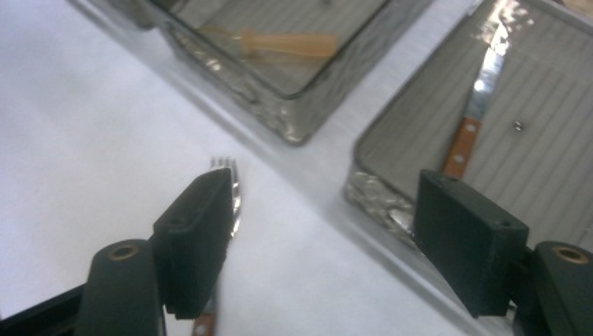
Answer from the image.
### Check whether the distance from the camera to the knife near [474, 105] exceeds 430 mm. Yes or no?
no

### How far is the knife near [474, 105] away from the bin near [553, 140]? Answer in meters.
0.062 m

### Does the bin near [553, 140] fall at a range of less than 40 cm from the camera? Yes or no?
yes

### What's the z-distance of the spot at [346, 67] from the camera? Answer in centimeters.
19.8 cm

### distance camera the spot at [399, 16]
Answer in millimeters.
220 mm

